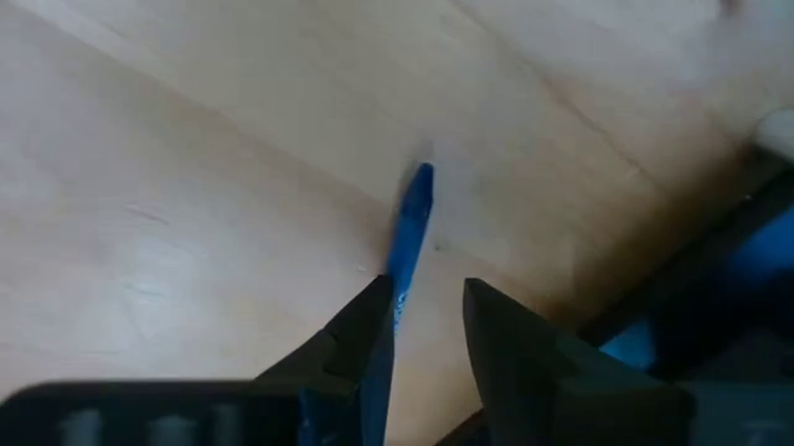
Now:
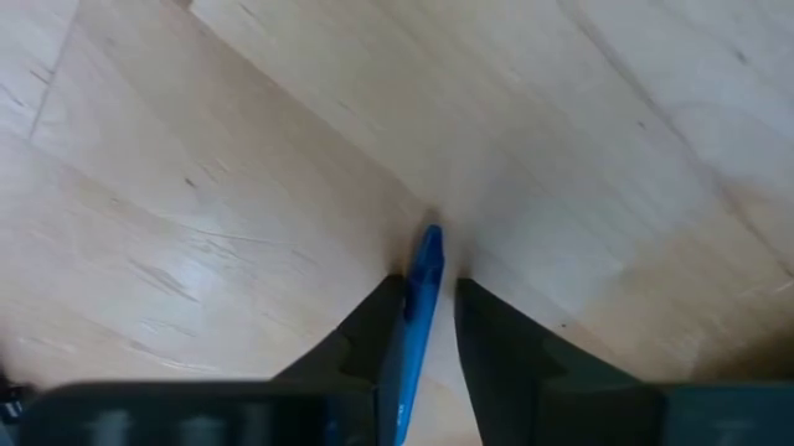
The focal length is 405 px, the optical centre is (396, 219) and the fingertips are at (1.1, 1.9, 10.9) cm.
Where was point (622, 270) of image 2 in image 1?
[477, 181]
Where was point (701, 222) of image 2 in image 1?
[535, 117]
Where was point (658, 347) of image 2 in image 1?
[536, 257]
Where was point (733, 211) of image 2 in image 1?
[560, 100]
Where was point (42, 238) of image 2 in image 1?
out of view
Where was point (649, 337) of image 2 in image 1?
[526, 248]
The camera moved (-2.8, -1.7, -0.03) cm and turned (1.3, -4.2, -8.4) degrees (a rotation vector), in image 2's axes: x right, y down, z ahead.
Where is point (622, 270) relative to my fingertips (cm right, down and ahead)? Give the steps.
In image 1: (477, 181)
Lens distortion: small
With the camera's turn undone = (477, 181) rotated by (-1.3, 4.2, 8.4) degrees = (512, 204)
Parallax in x = 512 − 622 = -110 px
Pixels from centre = 512 − 396 = 116 px
Depth = (focal length × move right − pixels from centre × move ahead) ÷ parallax = (405 × (-2.8) − 116 × (-0.03)) ÷ (-110) = (-1134 − (-3.48)) ÷ (-110) = -1130.52 ÷ (-110) = 10.3 cm
Right of the camera = (x − centre x) × depth ÷ focal length = (622 − 396) × 10.3 ÷ 405 = 5.7 cm
Down from the camera = (y − centre y) × depth ÷ focal length = (270 − 219) × 10.3 ÷ 405 = 1.3 cm
Offset = (right, down, depth) − fingertips = (5.7, 1.3, 10.3) − (1.1, 1.9, 10.9) = (4.6, -0.6, -0.6) cm
Would closing now pinch that exact spot? maybe
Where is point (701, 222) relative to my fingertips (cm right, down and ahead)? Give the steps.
In image 1: (535, 117)
Lens distortion: small
With the camera's turn undone = (535, 117) rotated by (-1.3, 4.2, 8.4) degrees = (581, 148)
Parallax in x = 581 − 701 = -120 px
Pixels from centre = 581 − 396 = 185 px
Depth = (focal length × move right − pixels from centre × move ahead) ÷ parallax = (405 × (-2.8) − 185 × (-0.03)) ÷ (-120) = (-1134 − (-5.55)) ÷ (-120) = -1128.45 ÷ (-120) = 9.4 cm
Right of the camera = (x − centre x) × depth ÷ focal length = (701 − 396) × 9.4 ÷ 405 = 7.1 cm
Down from the camera = (y − centre y) × depth ÷ focal length = (222 − 219) × 9.4 ÷ 405 = 0.1 cm
Offset = (right, down, depth) − fingertips = (7.1, 0.1, 9.4) − (1.1, 1.9, 10.9) = (6.0, -1.8, -1.5) cm
Would closing now pinch that exact spot? no
